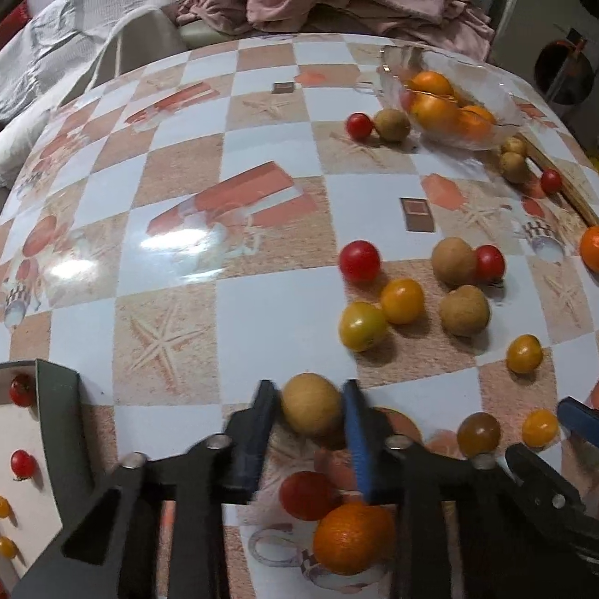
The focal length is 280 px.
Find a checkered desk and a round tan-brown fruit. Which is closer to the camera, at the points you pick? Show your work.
Checkered desk: pixel (223, 192), depth ≈ 16.1 cm
Round tan-brown fruit: pixel (312, 404), depth ≈ 10.6 cm
Depths: 10.6 < 16.1
Closer to the camera: round tan-brown fruit
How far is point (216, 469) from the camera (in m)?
0.07
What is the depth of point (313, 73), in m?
0.21
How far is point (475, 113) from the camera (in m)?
0.15
